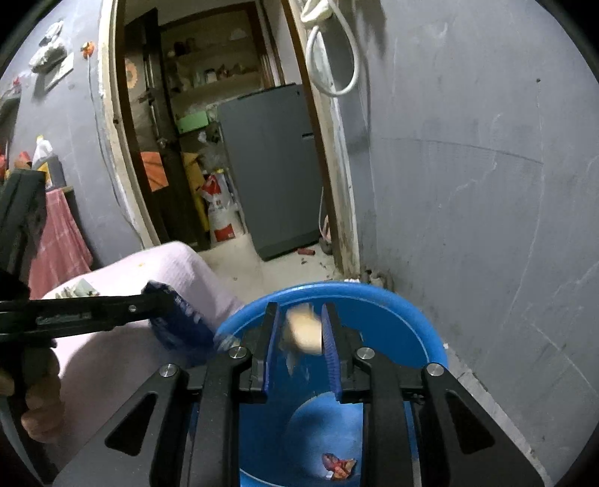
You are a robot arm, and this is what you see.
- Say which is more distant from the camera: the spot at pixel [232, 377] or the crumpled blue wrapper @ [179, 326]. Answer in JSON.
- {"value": "crumpled blue wrapper @ [179, 326]"}
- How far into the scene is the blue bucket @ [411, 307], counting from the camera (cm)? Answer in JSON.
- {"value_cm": 22.8}
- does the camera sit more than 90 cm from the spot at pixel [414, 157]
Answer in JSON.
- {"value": false}
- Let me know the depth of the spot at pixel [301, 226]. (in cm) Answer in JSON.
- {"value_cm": 120.2}
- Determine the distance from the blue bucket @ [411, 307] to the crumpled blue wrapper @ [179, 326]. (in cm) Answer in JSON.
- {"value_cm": 23.2}
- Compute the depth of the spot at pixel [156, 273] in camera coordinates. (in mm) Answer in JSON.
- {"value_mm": 251}
